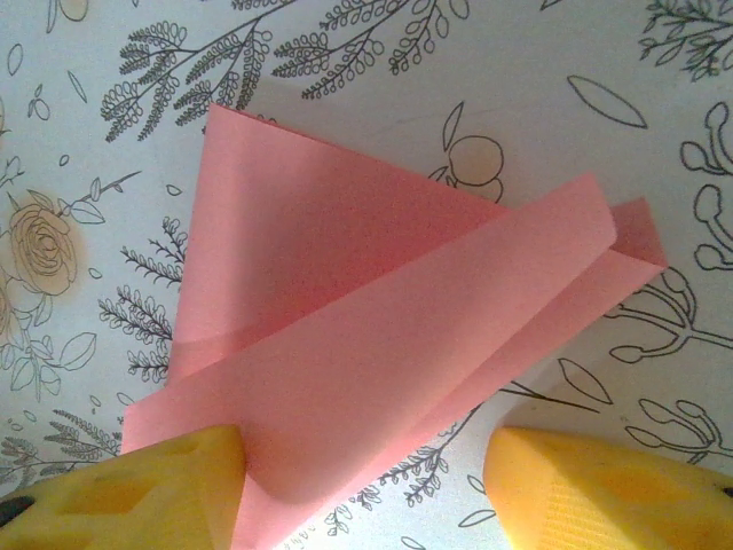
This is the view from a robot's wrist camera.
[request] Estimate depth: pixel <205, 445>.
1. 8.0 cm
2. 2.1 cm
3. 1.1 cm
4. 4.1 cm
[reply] 1. 8.0 cm
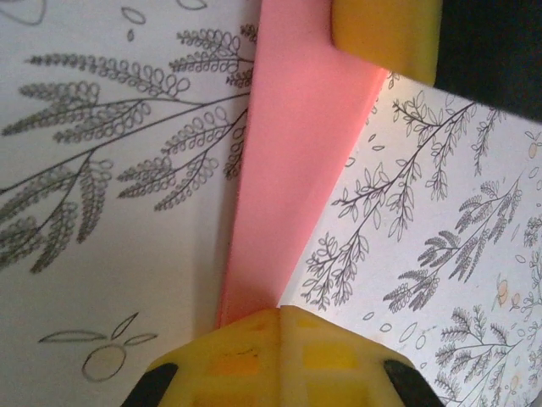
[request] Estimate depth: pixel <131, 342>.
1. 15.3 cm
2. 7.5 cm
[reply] 2. 7.5 cm
